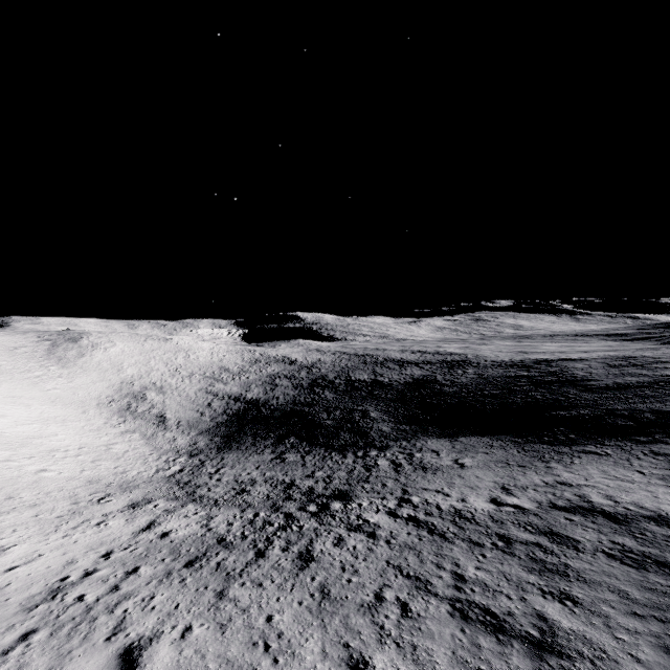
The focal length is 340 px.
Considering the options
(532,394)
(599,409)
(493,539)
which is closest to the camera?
(493,539)

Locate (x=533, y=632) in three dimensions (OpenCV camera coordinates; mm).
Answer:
(4631, 6953, 7820)

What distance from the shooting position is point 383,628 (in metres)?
8.47

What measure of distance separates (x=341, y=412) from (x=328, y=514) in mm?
31001

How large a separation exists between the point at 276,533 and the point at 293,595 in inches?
237

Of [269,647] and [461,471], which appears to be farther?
[461,471]

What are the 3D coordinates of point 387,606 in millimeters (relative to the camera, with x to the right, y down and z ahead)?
(1477, 7590, 9359)

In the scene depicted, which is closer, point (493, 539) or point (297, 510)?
point (493, 539)

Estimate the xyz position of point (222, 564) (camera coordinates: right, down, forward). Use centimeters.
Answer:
(-439, 897, 1308)

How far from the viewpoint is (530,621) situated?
8203mm

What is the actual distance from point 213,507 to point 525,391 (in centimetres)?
3798

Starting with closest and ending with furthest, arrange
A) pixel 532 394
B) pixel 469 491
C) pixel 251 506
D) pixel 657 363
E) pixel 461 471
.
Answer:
pixel 469 491 → pixel 251 506 → pixel 461 471 → pixel 532 394 → pixel 657 363

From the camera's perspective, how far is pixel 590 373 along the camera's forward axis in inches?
1786

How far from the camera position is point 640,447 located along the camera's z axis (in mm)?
20938

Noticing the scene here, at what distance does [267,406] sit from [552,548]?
50.5 m

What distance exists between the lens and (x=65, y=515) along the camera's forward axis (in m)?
20.8

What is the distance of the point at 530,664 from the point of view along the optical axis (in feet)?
22.9

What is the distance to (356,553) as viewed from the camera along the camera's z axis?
1295cm

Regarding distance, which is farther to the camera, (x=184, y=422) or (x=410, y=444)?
(x=184, y=422)

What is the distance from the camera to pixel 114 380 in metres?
63.2

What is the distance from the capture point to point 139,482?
3058cm

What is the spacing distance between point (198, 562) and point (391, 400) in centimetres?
3997

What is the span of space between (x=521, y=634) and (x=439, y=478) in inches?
563
